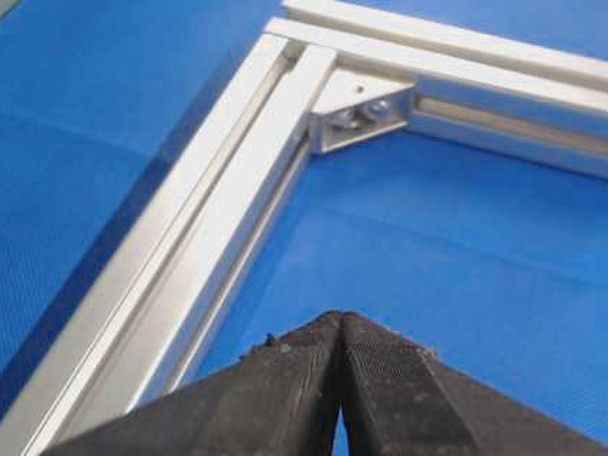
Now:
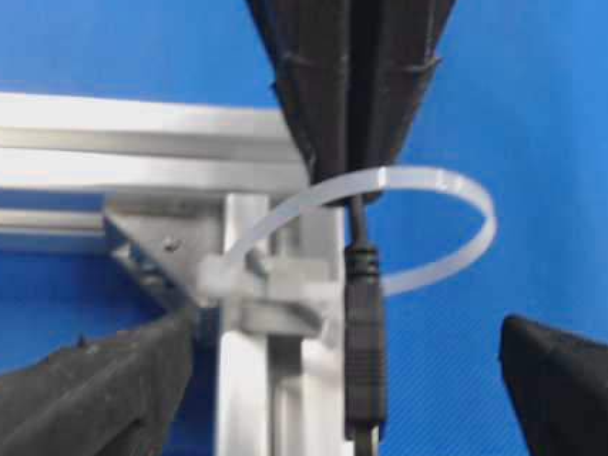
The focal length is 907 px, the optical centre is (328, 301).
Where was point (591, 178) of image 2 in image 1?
out of view
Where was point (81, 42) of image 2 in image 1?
out of view
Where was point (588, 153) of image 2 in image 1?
out of view
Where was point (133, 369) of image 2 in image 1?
on the gripper
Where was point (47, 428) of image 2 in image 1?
on the gripper
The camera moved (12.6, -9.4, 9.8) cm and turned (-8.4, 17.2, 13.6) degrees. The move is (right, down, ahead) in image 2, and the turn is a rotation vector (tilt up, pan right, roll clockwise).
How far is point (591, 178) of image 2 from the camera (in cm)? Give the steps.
Same point in image 1: out of view, so can't triangulate
Depth ≈ 27.0 cm
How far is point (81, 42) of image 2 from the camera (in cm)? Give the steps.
Same point in image 1: out of view, so can't triangulate
Depth ≈ 27.1 cm
